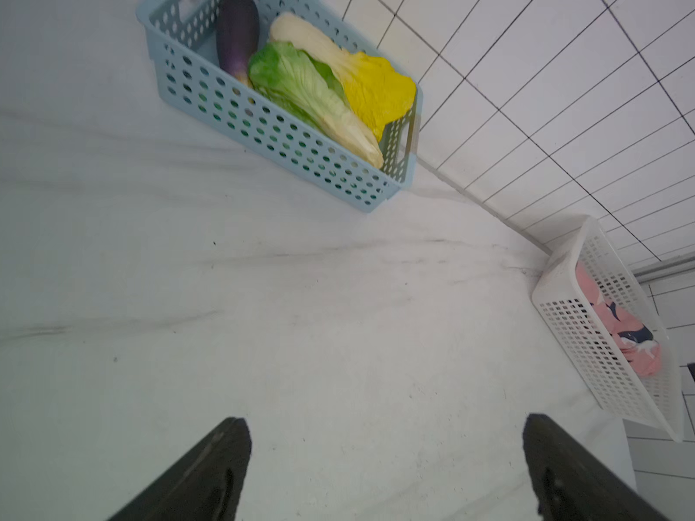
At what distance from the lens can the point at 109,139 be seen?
293 mm

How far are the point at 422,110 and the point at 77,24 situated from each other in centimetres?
41.0

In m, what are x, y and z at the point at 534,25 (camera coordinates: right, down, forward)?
(0.229, -0.269, 0.337)

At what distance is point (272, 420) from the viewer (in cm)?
28.1

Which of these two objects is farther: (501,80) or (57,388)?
(501,80)

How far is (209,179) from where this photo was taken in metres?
0.328

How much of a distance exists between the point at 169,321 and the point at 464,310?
0.391 m

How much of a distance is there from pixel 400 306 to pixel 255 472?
235 mm

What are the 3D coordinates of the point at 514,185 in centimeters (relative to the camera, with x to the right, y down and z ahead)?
(33.1, -13.8, 54.9)

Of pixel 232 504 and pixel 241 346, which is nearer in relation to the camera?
pixel 232 504

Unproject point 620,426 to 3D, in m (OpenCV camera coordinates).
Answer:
(0.565, 0.322, 0.558)

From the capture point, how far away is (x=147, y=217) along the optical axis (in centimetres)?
28.8

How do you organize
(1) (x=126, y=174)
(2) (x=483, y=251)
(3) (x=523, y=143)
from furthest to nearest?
(2) (x=483, y=251) > (3) (x=523, y=143) > (1) (x=126, y=174)

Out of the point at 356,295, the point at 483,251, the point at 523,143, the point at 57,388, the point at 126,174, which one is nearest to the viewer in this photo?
the point at 57,388

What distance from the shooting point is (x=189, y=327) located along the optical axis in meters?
0.276

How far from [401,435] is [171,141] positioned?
393 mm

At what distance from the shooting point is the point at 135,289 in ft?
0.874

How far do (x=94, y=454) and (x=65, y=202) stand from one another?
7.38 inches

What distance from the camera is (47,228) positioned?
253 mm

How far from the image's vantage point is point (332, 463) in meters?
0.293

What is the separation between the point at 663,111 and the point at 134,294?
69.7cm

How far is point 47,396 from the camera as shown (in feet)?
0.730

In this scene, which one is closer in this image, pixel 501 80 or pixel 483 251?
pixel 501 80
